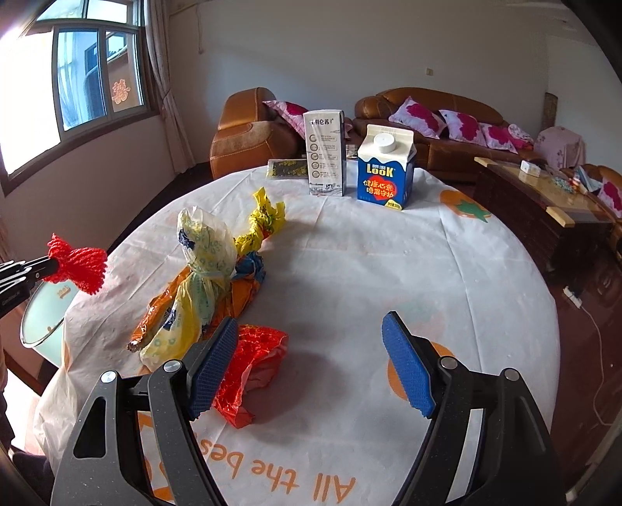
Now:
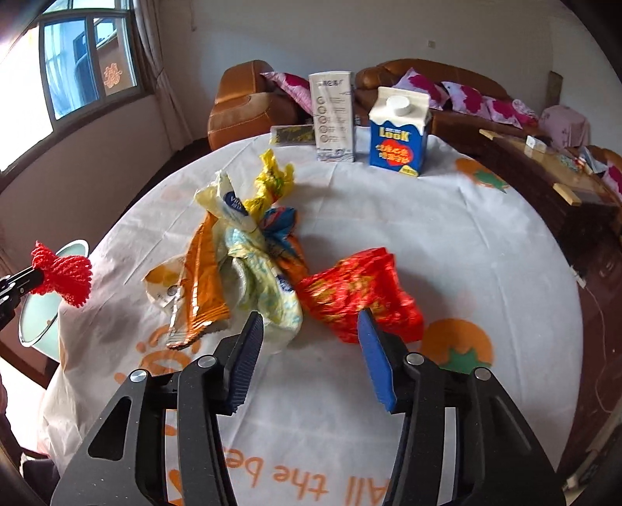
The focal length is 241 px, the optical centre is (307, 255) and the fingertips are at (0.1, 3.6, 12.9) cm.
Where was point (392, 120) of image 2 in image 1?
[377, 156]
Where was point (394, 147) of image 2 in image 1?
[380, 182]
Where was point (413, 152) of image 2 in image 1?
[397, 187]
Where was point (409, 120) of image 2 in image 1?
[394, 157]
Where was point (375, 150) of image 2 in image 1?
[363, 185]
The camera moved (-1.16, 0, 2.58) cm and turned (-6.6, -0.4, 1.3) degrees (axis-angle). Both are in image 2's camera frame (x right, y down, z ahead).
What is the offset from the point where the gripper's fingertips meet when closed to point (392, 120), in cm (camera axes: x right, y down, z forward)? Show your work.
Same point in image 1: (377, 156)
Lens distortion: too large to triangulate
Depth by eye ~ 25.3 cm
Right of the camera ~ 10.6 cm
Down from the camera ~ -16.9 cm
Offset = (right, down, depth) - fingertips = (10.6, -16.9, 25.3) - (0.1, 3.6, 12.9) = (10.5, -20.5, 12.4) cm
Between the fingers? no
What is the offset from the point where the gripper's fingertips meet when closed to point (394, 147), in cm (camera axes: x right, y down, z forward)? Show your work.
Same point in image 1: (380, 182)
Lens distortion: too large to triangulate
Depth by eye ~ 27.9 cm
Right of the camera ~ 11.4 cm
Down from the camera ~ -14.2 cm
Offset = (right, down, depth) - fingertips = (11.4, -14.2, 27.9) - (0.1, 3.6, 12.9) = (11.3, -17.8, 15.0) cm
Between the fingers? no
